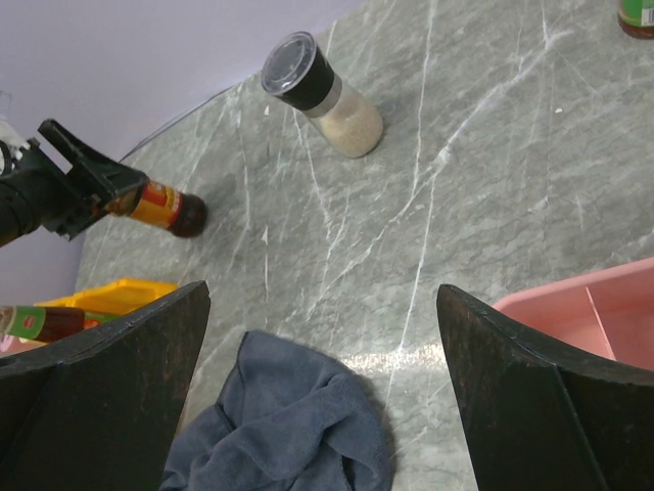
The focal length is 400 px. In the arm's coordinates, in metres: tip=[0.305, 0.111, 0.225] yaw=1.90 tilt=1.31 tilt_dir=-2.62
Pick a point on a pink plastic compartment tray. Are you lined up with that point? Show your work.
Pink plastic compartment tray: pixel (596, 297)
Going straight down, the gripper lands at: (492, 350)
Offset right in the picture ≈ 0.079 m
Offset up in the picture ≈ 0.020 m
Picture right, in the arm's axes = (cos(yaw), sin(yaw)) = (cos(1.90), sin(1.90)) = (-0.323, 0.946)
Picture up, in the arm's axes = (-sin(yaw), cos(yaw)) = (-0.946, -0.323)
Move = offset right × picture right + offset up × picture up = 0.079 × (-0.323, 0.946) + 0.020 × (-0.946, -0.323) = (-0.044, 0.068) m
Goal = tip + move = (0.305, 0.111) + (-0.044, 0.068) = (0.261, 0.179) m
Distance to move = √((-0.044)² + 0.068²) = 0.081 m
Lined up (within 0.02 m)? 0.081 ≥ 0.02, so no
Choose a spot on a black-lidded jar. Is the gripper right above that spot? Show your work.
Black-lidded jar: pixel (298, 76)
Going straight down, the gripper lands at: (492, 350)
Offset right in the picture ≈ -0.093 m
Offset up in the picture ≈ 0.220 m
Picture right, in the arm's axes = (cos(yaw), sin(yaw)) = (cos(1.90), sin(1.90)) = (-0.323, 0.946)
Picture up, in the arm's axes = (-sin(yaw), cos(yaw)) = (-0.946, -0.323)
Move = offset right × picture right + offset up × picture up = -0.093 × (-0.323, 0.946) + 0.220 × (-0.946, -0.323) = (-0.178, -0.159) m
Goal = tip + move = (0.305, 0.111) + (-0.178, -0.159) = (0.127, -0.048) m
Distance to move = √((-0.178)² + (-0.159)²) = 0.239 m
Lined up (within 0.02 m)? 0.239 ≥ 0.02, so no
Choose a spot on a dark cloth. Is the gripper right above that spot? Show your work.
Dark cloth: pixel (293, 423)
Going straight down, the gripper lands at: (492, 350)
Offset right in the picture ≈ -0.170 m
Offset up in the picture ≈ -0.056 m
Picture right, in the arm's axes = (cos(yaw), sin(yaw)) = (cos(1.90), sin(1.90)) = (-0.323, 0.946)
Picture up, in the arm's axes = (-sin(yaw), cos(yaw)) = (-0.946, -0.323)
Move = offset right × picture right + offset up × picture up = -0.170 × (-0.323, 0.946) + (-0.056) × (-0.946, -0.323) = (0.108, -0.143) m
Goal = tip + move = (0.305, 0.111) + (0.108, -0.143) = (0.413, -0.032) m
Distance to move = √(0.108² + (-0.143)²) = 0.179 m
Lined up (within 0.02 m)? 0.179 ≥ 0.02, so no
